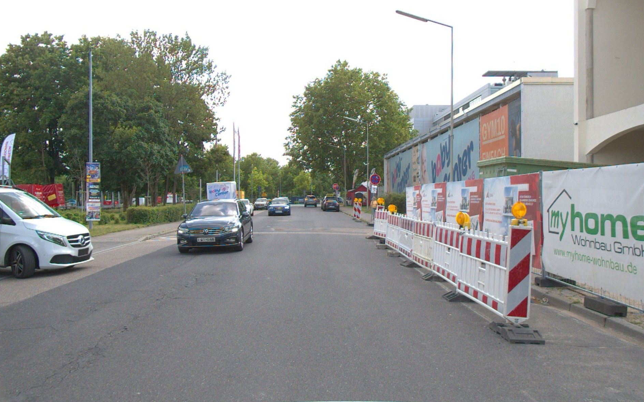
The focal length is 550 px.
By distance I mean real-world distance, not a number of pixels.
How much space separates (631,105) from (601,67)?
194 cm

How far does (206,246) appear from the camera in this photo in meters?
15.5

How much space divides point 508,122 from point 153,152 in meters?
31.6

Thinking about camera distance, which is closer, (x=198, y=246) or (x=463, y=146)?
(x=198, y=246)

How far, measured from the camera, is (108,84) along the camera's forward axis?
61.8 m

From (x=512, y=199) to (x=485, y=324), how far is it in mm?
5062

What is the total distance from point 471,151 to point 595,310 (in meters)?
31.2

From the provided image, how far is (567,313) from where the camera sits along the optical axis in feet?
26.7

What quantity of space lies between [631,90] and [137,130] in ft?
132

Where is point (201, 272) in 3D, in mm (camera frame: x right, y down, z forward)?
(-2551, 1427, 11623)

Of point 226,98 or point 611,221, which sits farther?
point 226,98

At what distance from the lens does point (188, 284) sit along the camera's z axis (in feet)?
33.0

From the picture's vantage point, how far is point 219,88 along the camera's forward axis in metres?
59.9

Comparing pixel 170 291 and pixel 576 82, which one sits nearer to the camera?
pixel 170 291

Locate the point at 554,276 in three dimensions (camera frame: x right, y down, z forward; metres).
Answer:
(4.17, 1.29, 9.82)

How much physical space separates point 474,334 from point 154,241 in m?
17.5

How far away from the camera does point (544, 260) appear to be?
32.8 ft

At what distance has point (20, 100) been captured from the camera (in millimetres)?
67281

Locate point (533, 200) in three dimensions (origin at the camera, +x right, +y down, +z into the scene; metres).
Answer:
(4.05, -0.01, 10.46)

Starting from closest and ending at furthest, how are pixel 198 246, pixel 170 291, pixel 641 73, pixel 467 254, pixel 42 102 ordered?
pixel 467 254 → pixel 170 291 → pixel 198 246 → pixel 641 73 → pixel 42 102

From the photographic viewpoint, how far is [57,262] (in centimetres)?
1204

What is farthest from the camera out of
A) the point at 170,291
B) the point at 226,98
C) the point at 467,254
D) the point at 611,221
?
the point at 226,98

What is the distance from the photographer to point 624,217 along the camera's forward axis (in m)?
7.38
